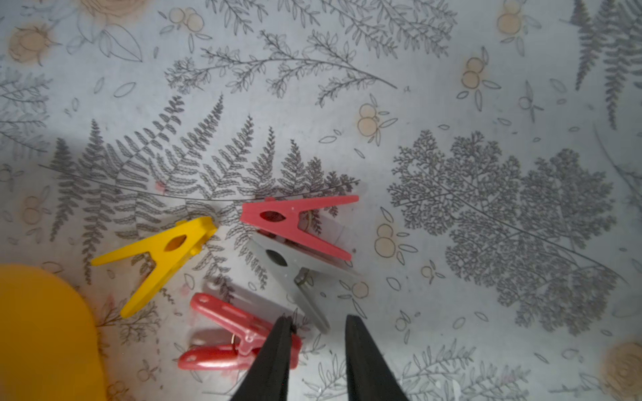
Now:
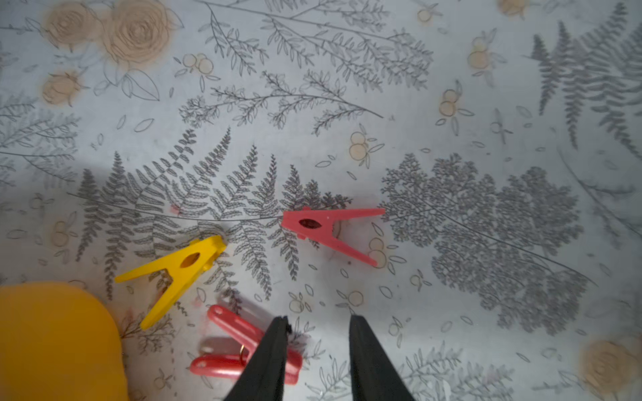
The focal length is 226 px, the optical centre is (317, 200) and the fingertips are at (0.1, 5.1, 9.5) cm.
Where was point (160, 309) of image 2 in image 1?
[143, 296]
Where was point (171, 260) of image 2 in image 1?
[154, 242]
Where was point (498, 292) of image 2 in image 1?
[517, 287]
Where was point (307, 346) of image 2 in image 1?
[305, 339]
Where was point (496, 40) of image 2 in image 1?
[530, 1]
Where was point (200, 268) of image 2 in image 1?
[187, 253]
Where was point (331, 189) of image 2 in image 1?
[336, 168]
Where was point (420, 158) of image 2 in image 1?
[437, 136]
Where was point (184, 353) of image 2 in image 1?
[170, 344]
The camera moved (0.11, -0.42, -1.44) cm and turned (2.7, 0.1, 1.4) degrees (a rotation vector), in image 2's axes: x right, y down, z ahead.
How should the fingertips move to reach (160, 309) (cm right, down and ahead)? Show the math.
Same point in image 1: (143, 296)
Lens distortion: small
Without the rotation = (143, 296) rotated by (-2.7, -0.1, -1.4) degrees = (141, 313)
Shift in x = 141 − 160 = -19 px
Pixels from centre = 141 − 317 = -176 px
Depth = (focal length × move right − pixels from centre × move ahead) ÷ shift = (226 × 0.11 − (-176) × (-1.44)) ÷ (-19) = (24.86 − 253.44) ÷ (-19) = -228.58 ÷ (-19) = 12.0 cm
Right of the camera ≈ -8.4 cm
Down from the camera ≈ 5.4 cm
Offset = (right, down, depth) − fingertips = (-8.4, 5.4, 12.0) − (0.1, 5.1, 9.5) = (-8.5, 0.3, 2.5) cm
Between the fingers? no
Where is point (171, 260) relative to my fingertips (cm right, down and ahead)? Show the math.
Same point in image 1: (154, 242)
Lens distortion: small
Without the rotation = (154, 242) rotated by (-2.7, -0.1, -1.4) degrees = (153, 257)
Shift in x = 153 − 171 = -18 px
Pixels from centre = 153 − 317 = -164 px
Depth = (focal length × move right − pixels from centre × move ahead) ÷ shift = (226 × 0.11 − (-164) × (-1.44)) ÷ (-18) = (24.86 − 236.16) ÷ (-18) = -211.3 ÷ (-18) = 11.7 cm
Right of the camera ≈ -7.6 cm
Down from the camera ≈ 2.9 cm
Offset = (right, down, depth) − fingertips = (-7.6, 2.9, 11.7) − (0.1, 5.1, 9.5) = (-7.7, -2.2, 2.2) cm
Between the fingers? no
